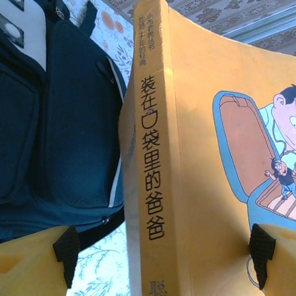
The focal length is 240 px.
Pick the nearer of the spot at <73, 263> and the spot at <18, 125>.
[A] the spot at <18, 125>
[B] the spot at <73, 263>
B
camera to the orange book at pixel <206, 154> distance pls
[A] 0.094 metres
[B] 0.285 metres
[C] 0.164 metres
A
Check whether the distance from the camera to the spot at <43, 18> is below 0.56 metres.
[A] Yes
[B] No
A
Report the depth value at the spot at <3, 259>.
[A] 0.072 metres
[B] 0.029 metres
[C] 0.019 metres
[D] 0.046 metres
A
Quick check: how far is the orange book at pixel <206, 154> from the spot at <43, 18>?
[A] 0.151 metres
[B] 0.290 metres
B
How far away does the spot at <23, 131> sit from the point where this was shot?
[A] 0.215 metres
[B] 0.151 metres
A
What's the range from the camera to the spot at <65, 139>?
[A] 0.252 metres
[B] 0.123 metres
A
